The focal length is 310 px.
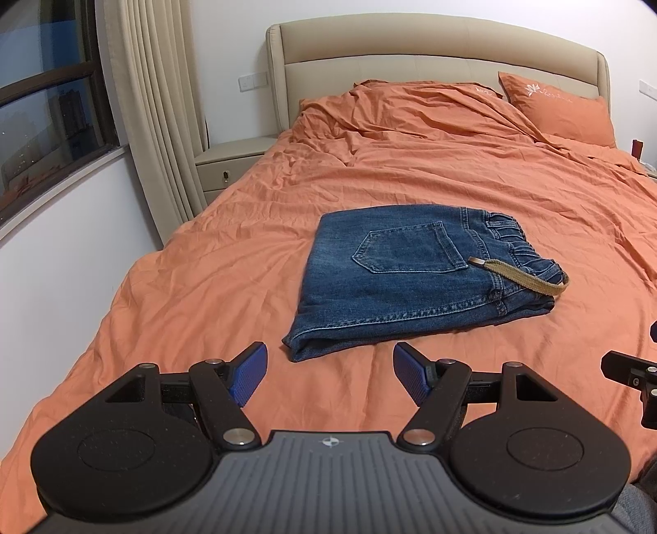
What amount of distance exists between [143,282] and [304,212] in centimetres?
29.8

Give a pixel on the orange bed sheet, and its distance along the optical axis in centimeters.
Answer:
[205, 296], 35.5 centimeters

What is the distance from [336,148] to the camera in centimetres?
87.7

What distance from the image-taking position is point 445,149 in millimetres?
763

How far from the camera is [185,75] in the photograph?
3.884 feet

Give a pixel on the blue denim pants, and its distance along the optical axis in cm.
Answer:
(403,279), 32.2 cm

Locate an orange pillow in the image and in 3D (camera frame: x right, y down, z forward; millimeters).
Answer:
(563, 111), at (1025, -717, 895)

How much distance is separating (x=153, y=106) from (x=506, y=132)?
139.0 centimetres

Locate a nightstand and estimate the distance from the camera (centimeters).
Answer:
(230,164), 130.9 centimeters

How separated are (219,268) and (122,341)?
168 mm

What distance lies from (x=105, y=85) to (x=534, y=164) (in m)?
1.69

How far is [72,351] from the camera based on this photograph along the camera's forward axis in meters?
0.76

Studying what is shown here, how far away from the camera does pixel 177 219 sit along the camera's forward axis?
1.20 m

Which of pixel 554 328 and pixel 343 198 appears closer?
pixel 554 328

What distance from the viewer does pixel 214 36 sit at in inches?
47.23

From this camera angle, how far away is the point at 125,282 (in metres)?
0.38

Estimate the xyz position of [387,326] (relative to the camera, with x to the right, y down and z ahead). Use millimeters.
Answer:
(55, 49, 285)

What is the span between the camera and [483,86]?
103.6 cm

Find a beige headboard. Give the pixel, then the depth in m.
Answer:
(431, 62), 1.091 m

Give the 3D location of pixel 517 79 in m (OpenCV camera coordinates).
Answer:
(0.853, -0.888, 0.976)

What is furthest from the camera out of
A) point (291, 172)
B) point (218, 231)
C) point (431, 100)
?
point (431, 100)

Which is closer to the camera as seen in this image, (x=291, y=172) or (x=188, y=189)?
(x=291, y=172)

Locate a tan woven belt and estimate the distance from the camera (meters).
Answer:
(530, 279), 0.288 meters
